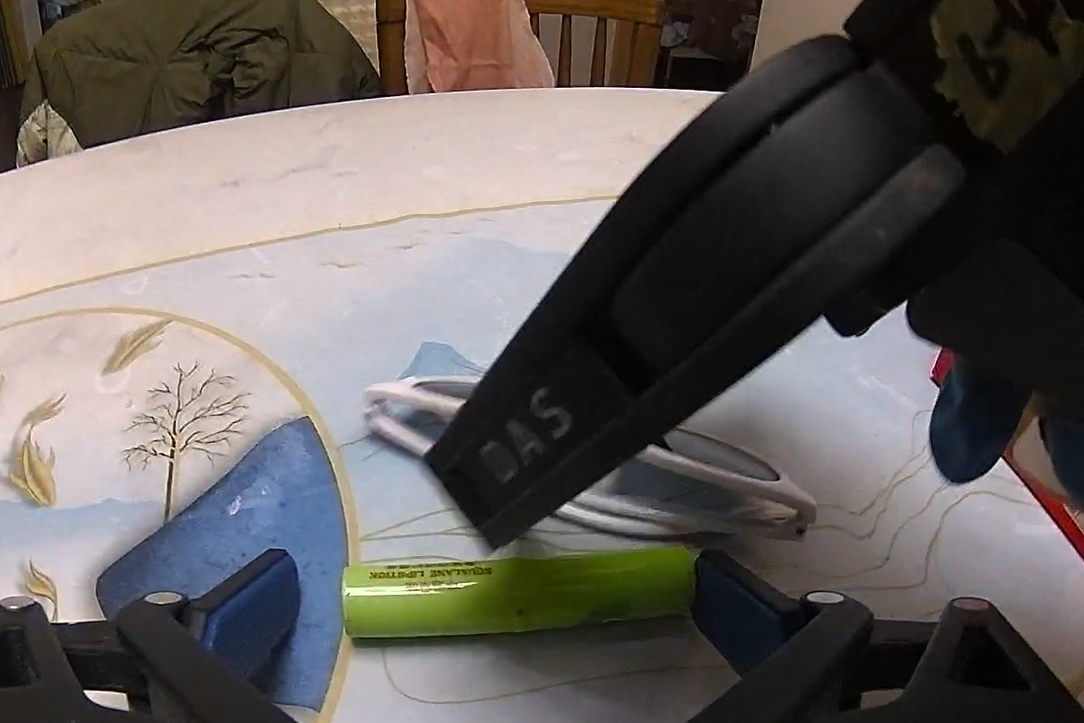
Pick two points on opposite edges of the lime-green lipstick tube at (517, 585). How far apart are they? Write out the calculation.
Real size ≈ 1.7 cm
Edge pixels: (516, 557), (520, 631)
Size in pixels = √((520 - 516)² + (631 - 557)²) = 74 px
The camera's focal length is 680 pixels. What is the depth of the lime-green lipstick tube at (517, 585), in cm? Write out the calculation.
Distance = focal length × real size / size in pixels = 680 × 1.7 / 74 = 15.6 cm
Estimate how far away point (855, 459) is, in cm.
19.7
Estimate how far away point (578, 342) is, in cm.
7.3
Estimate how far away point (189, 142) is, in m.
0.370
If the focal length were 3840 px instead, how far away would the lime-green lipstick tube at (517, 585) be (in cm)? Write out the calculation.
Distance = focal length × real size / size in pixels = 3840 × 1.7 / 74 = 88.2 cm
